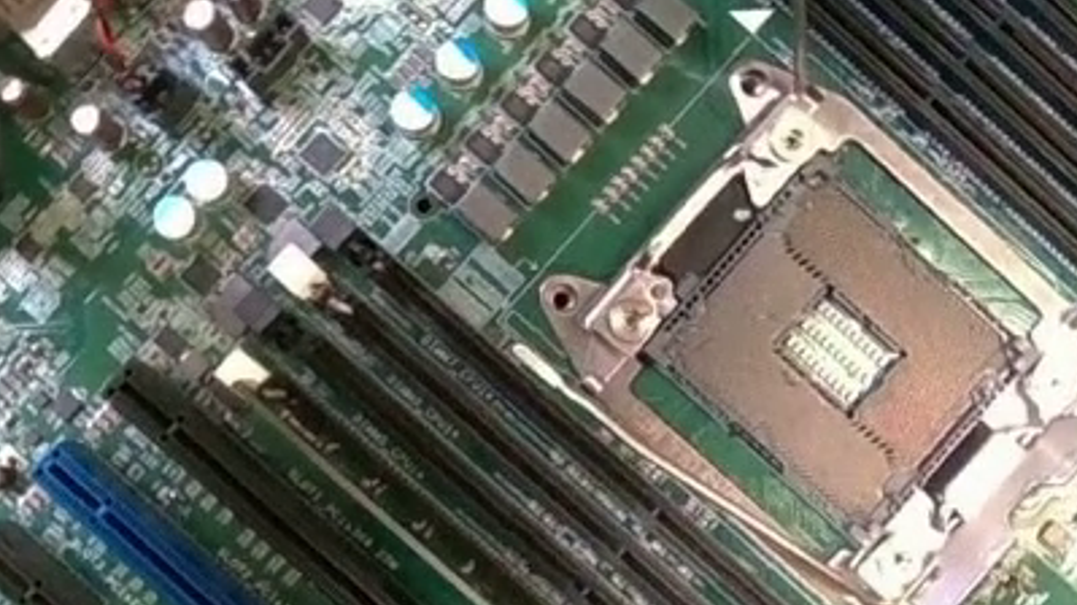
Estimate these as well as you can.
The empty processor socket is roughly 5.8 centimetres across.
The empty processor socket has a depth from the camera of 20.8 centimetres.
